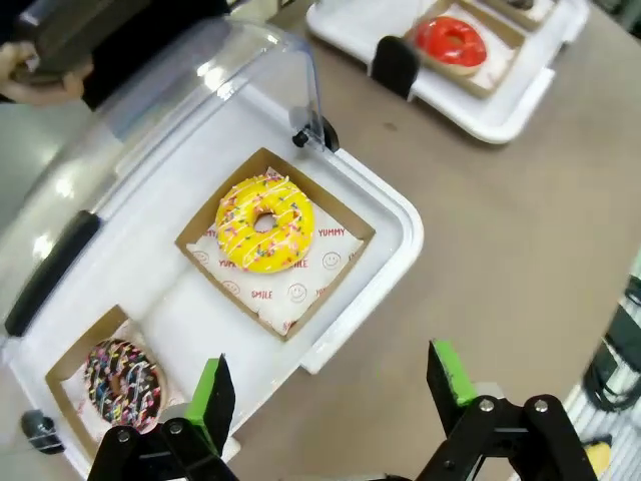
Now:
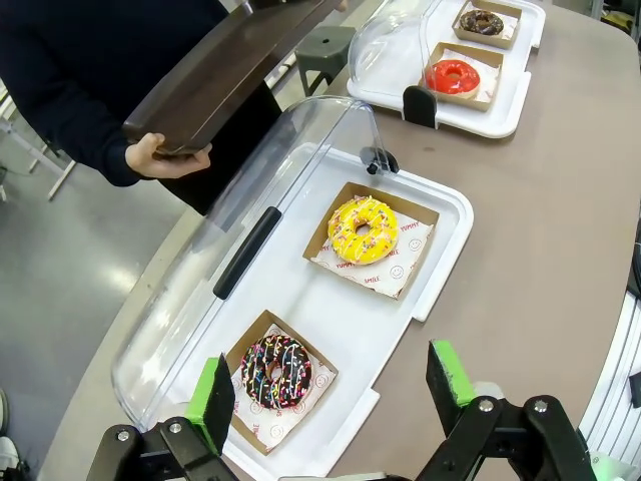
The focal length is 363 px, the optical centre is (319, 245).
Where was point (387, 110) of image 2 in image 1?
[349, 57]
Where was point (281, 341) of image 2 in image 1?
[128, 354]
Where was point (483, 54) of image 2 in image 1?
[500, 27]
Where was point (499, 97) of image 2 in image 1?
[504, 88]
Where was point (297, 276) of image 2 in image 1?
[166, 264]
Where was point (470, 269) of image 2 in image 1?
[397, 313]
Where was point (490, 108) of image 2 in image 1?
[489, 98]
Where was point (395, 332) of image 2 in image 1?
[274, 375]
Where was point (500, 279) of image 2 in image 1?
[432, 337]
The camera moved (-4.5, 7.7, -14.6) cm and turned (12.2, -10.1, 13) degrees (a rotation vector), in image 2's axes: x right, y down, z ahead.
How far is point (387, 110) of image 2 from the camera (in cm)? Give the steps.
Same point in image 1: (349, 57)
Lens distortion: too large to triangulate
Estimated depth ~ 58.9 cm
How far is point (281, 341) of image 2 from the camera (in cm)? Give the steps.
Same point in image 1: (128, 354)
Lens distortion: too large to triangulate
Estimated depth ~ 43.0 cm
